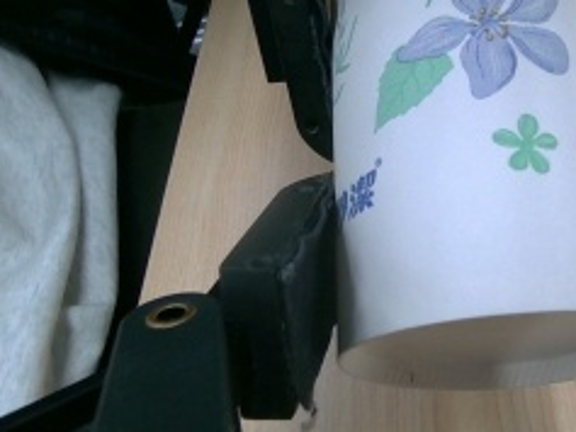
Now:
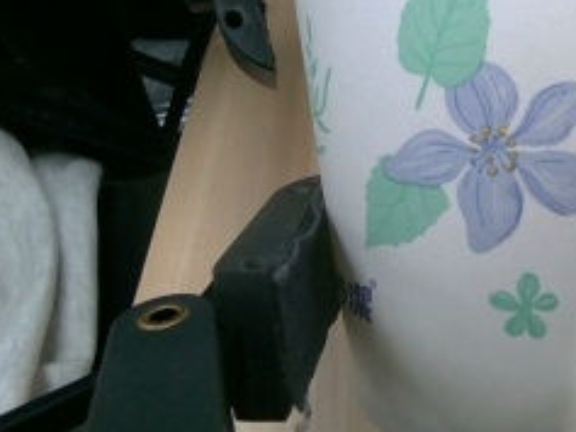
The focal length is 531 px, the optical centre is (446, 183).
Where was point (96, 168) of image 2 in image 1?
[114, 93]
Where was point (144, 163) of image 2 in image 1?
[165, 92]
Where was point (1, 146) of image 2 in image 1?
[14, 73]
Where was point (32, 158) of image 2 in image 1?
[50, 85]
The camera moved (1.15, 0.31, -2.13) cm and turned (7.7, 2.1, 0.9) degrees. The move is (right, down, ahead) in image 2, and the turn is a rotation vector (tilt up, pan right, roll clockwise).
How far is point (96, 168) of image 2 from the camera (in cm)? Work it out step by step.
Match in image 1: (114, 93)
Lens distortion: small
Corrected for the turn = (114, 93) rotated by (-7.7, -2.1, -0.9) degrees = (90, 169)
Shift in x = 90 − 96 = -6 px, too small to triangulate
Depth ≈ 32.5 cm
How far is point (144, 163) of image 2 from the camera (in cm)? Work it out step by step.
Match in image 1: (165, 92)
Lens distortion: small
Corrected for the turn = (165, 92) rotated by (-7.7, -2.1, -0.9) degrees = (143, 168)
Shift in y = 168 − 163 = 5 px, too small to triangulate
Depth ≈ 34.5 cm
